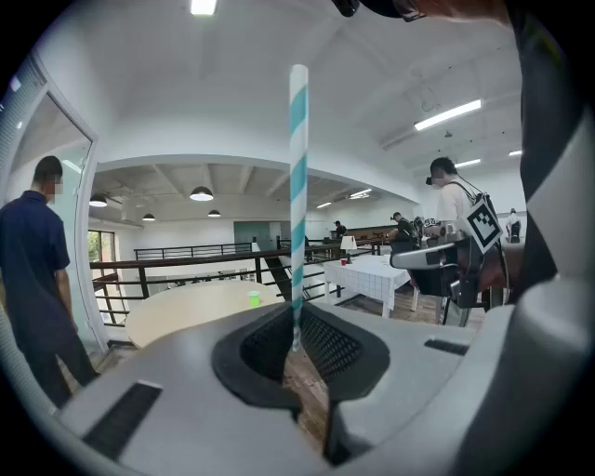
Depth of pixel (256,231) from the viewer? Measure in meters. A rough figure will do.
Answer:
~7.85 meters
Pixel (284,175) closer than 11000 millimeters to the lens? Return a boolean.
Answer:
true
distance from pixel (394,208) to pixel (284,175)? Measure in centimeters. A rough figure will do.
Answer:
~518 centimeters
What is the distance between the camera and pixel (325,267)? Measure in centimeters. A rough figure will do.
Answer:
~190 centimeters
